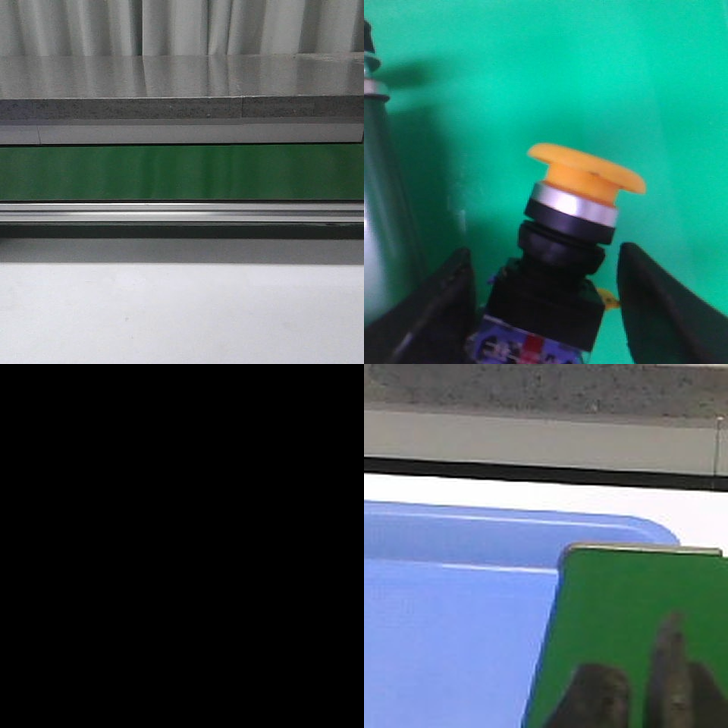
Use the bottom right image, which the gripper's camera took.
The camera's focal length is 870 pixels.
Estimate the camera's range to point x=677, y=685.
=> Around 4.2 inches.
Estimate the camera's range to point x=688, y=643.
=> Around 15.2 inches.
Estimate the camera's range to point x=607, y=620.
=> Around 15.5 inches.
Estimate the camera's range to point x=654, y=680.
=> Around 4.9 inches.
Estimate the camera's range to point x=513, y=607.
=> Around 20.0 inches.
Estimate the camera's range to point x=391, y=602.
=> Around 20.4 inches.
